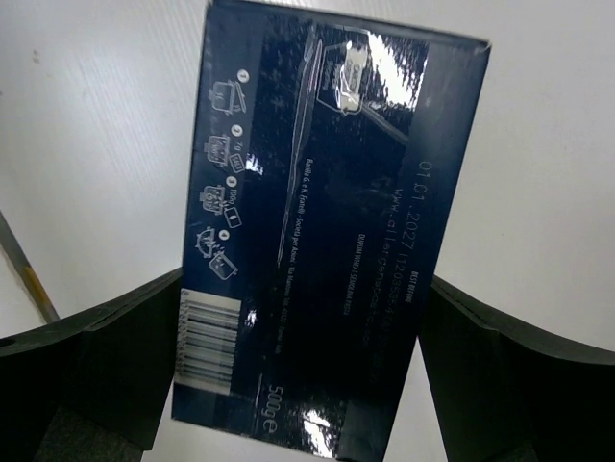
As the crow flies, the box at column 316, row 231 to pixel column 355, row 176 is 20 mm.
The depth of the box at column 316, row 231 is 116 mm.
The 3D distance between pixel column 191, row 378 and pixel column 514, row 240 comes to 288 mm.
